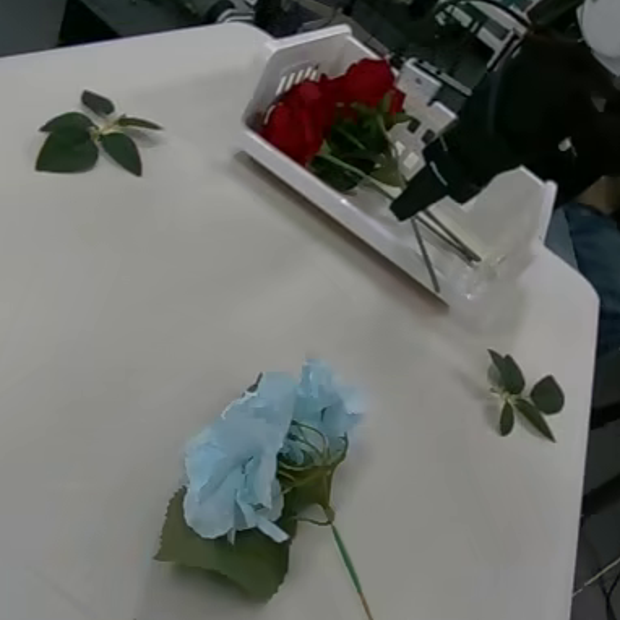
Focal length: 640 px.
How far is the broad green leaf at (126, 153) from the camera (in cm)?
62.7
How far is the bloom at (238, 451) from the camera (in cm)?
38.7
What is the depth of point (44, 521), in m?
0.360
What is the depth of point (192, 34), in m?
0.885
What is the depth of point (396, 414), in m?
0.574
